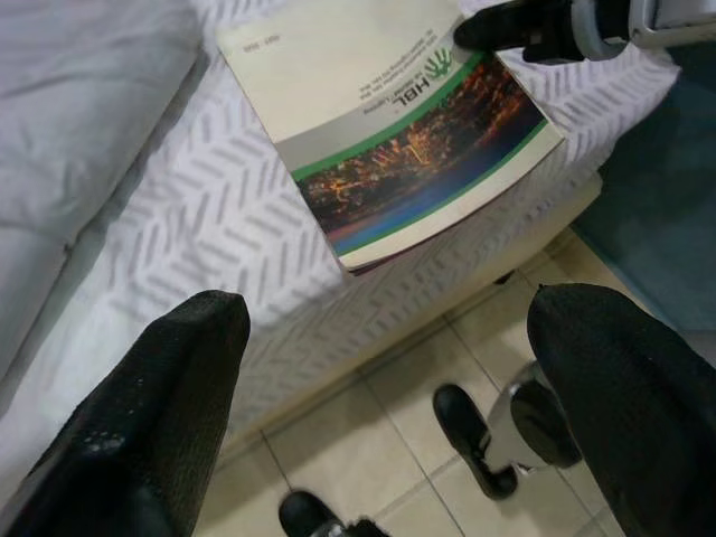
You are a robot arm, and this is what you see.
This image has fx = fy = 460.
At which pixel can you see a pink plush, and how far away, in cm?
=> pink plush not found
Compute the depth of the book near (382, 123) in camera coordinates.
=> around 38.5 cm
